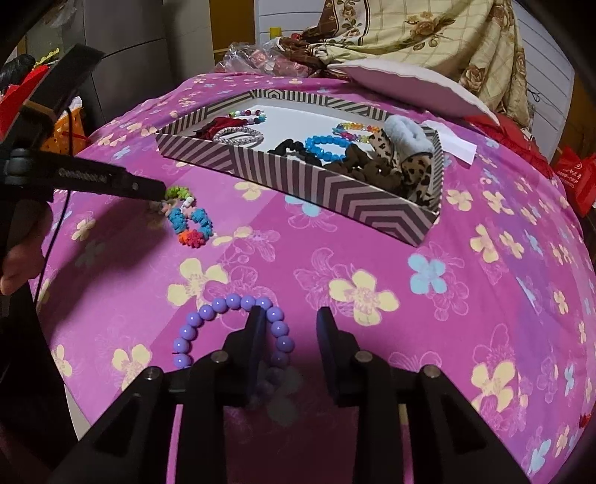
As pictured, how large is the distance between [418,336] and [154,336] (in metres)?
0.167

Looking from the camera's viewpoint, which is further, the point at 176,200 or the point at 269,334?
the point at 176,200

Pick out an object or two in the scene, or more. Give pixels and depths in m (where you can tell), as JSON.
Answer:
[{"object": "white pillow", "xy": [410, 88], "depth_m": 0.366}, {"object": "red bag", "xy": [574, 175]}, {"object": "orange basket", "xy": [63, 130]}, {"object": "purple bead bracelet", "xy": [231, 303]}, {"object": "striped box", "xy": [335, 186], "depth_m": 0.160}]

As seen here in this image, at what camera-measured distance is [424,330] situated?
12.1 centimetres

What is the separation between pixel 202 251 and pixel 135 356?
0.297 feet

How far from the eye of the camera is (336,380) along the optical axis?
6.5cm

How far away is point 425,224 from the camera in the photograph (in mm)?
140

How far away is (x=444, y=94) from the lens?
0.326 metres

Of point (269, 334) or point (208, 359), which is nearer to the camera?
point (208, 359)

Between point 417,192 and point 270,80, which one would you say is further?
point 270,80

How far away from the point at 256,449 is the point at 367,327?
0.095 m

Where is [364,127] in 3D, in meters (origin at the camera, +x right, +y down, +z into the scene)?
(0.120, -0.197, 0.299)

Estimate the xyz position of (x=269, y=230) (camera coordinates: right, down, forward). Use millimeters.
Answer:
(-14, -19, 172)

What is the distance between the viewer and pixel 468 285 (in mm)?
137

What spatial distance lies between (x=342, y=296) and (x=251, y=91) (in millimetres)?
400

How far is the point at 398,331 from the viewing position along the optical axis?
4.81 inches

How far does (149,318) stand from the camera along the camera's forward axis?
128 millimetres

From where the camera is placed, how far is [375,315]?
5.11 inches
